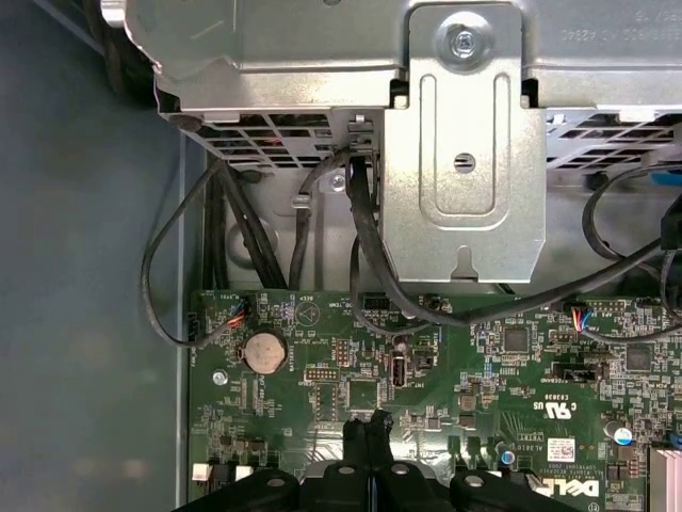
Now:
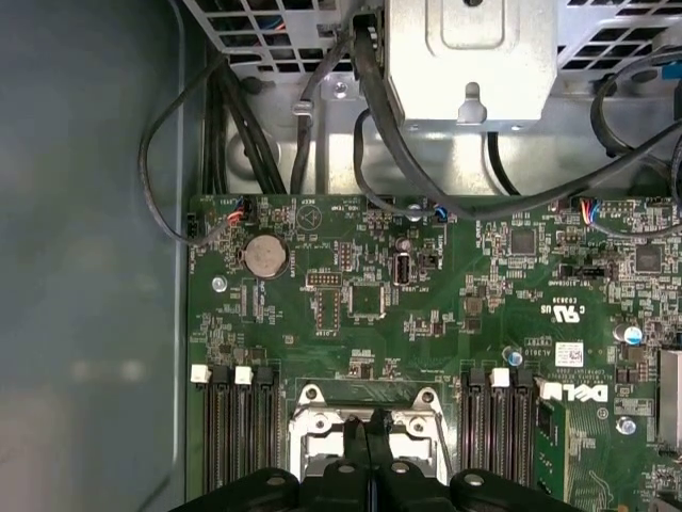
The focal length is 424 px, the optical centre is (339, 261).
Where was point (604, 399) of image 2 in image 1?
[595, 494]
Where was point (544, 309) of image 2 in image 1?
[536, 406]
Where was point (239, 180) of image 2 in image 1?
[239, 269]
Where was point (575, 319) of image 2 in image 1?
[567, 415]
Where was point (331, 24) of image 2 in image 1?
[328, 144]
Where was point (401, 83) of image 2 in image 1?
[395, 246]
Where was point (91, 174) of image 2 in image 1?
[95, 313]
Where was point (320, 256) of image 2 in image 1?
[318, 352]
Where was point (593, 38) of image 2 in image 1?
[583, 154]
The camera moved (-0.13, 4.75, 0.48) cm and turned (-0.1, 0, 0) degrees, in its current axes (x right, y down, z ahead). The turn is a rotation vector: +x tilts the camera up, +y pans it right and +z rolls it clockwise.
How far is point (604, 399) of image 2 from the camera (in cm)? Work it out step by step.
Same point in image 1: (595, 494)
Lens distortion: small
Without the rotation = (595, 494) rotated by (0.1, 0, 0) degrees = (595, 493)
Shift in y = 493 - 399 = 94 px
Pixels from centre = 493 - 261 = 232 px
Depth = (focal length * move down - pixels from centre * move ahead) / shift = (424 * 4.75 - 232 * 0.48) / 94 = (2014 - 111.36) / 94 = 1902.64 / 94 = 20.2 cm
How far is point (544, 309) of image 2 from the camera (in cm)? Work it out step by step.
Same point in image 1: (536, 406)
Lens distortion: small
Without the rotation = (536, 406) rotated by (0.1, 0, 0) degrees = (536, 405)
Shift in y = 405 - 309 = 96 px
Pixels from centre = 405 - 261 = 144 px
Depth = (focal length * move down - pixels from centre * move ahead) / shift = (424 * 4.75 - 144 * 0.48) / 96 = (2014 - 69.12) / 96 = 1944.88 / 96 = 20.3 cm
